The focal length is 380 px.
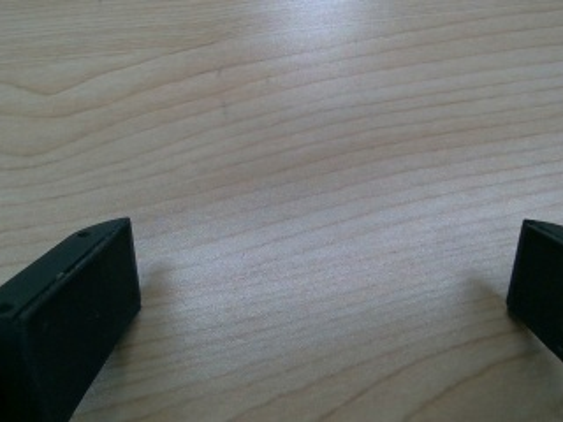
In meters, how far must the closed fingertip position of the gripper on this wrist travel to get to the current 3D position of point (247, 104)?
0.049

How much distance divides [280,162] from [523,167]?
74mm

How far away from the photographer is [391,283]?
99 millimetres

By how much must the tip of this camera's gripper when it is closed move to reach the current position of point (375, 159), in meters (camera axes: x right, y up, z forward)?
(0.016, 0.022, 0.003)

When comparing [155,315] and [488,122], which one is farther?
[488,122]

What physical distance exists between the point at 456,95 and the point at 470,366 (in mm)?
85

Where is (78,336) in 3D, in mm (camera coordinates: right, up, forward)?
(-35, -22, 67)

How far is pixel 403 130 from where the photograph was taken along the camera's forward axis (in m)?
0.120

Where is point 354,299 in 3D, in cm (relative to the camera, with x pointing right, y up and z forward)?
(1.9, -2.3, 9.7)

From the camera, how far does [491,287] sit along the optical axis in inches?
3.87

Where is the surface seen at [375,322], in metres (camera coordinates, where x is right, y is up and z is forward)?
(0.024, -0.028, 0.095)

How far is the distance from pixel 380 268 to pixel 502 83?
0.082m

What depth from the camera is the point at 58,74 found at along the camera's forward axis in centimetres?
13.2

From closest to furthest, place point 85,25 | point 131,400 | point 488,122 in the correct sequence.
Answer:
point 131,400, point 488,122, point 85,25

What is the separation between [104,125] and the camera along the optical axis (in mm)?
122

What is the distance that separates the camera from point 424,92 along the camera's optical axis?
0.127 meters

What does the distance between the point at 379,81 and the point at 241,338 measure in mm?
94

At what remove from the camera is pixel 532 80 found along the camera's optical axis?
12.9cm

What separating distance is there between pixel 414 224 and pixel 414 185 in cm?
1.3

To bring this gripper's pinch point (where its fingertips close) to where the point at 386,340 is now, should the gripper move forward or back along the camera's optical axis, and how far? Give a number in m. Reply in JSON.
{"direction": "back", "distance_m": 0.019}

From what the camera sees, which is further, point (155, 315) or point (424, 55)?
point (424, 55)

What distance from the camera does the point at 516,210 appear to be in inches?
4.24

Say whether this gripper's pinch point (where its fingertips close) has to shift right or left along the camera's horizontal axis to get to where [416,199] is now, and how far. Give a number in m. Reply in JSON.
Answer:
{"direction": "right", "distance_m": 0.027}

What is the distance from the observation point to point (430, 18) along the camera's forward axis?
143mm

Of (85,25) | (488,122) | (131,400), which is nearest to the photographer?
(131,400)

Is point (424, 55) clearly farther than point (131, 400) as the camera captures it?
Yes

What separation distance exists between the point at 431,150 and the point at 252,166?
0.182 ft
